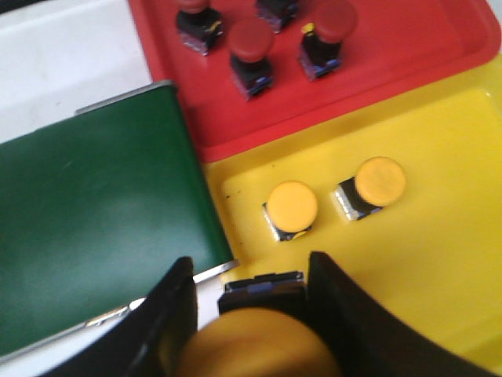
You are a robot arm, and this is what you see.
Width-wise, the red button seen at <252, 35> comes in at 3.6 cm.
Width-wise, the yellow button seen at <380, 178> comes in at 3.5 cm.
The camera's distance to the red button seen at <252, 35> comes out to 31.7 cm.
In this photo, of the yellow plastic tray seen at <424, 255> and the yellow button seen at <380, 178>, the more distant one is the yellow plastic tray.
